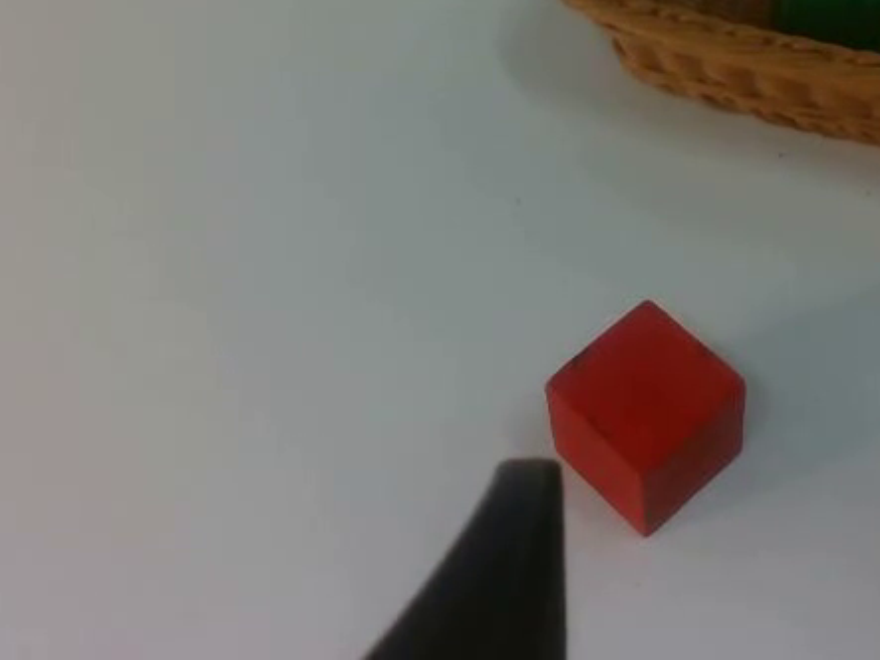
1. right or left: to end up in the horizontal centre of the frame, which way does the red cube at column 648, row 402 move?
left
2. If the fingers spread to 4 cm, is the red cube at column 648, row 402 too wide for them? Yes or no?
yes
